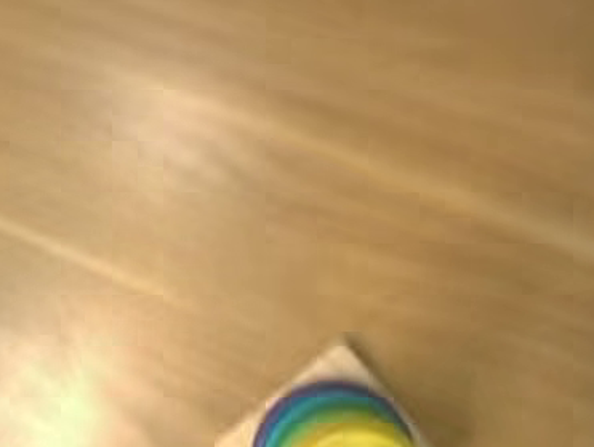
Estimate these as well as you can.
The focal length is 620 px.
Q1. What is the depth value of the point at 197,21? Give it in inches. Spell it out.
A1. Fifteen inches

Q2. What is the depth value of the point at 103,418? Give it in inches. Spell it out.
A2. Thirteen inches

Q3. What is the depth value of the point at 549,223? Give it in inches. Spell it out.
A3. Fourteen inches

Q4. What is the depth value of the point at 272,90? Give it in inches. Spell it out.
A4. Fourteen inches

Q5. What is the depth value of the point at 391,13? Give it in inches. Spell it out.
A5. Fifteen inches

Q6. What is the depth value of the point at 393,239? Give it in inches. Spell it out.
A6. Fourteen inches

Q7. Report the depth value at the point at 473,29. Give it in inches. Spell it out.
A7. Fifteen inches

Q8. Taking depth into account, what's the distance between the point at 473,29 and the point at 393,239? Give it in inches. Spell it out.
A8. Five inches

